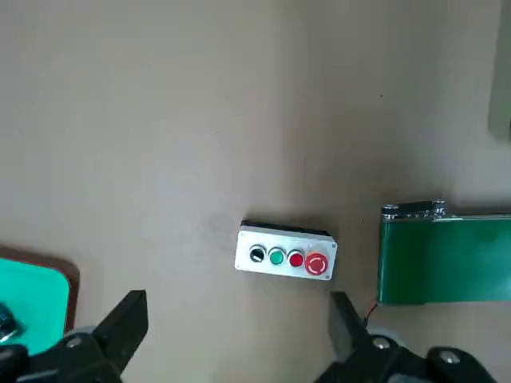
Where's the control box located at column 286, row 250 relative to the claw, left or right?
Right
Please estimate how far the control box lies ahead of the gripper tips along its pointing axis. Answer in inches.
Approximately 14.3 inches
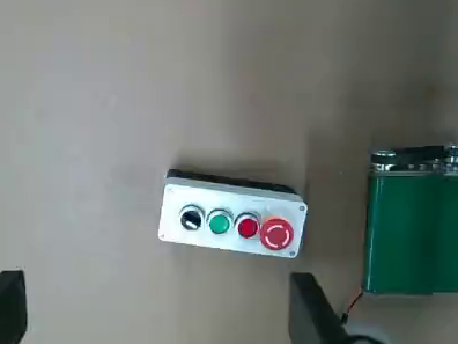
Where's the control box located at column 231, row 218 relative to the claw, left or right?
Right
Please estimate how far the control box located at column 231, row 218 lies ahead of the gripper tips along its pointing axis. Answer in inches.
Approximately 14.3 inches
